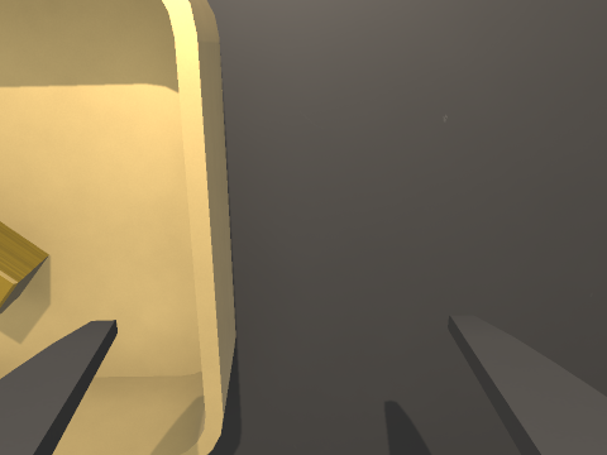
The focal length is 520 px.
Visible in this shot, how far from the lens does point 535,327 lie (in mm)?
305

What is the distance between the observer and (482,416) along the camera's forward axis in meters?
0.324

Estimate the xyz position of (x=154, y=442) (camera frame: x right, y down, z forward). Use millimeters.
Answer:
(-73, 106, 252)

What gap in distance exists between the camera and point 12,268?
245 mm

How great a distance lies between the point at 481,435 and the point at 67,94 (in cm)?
30.9

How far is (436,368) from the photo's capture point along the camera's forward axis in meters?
0.312

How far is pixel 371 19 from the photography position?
246 mm

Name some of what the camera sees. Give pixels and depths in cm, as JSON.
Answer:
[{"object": "bin", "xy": [72, 186], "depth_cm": 26.3}]

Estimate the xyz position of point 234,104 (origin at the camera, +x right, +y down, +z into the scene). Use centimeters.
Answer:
(-3.4, -6.1, 25.6)

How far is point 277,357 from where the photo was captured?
305 mm

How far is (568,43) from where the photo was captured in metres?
0.254

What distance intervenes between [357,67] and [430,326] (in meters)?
0.151

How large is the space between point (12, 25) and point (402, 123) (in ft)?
0.633

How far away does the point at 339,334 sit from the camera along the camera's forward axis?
301 mm

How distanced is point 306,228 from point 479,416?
16.4cm
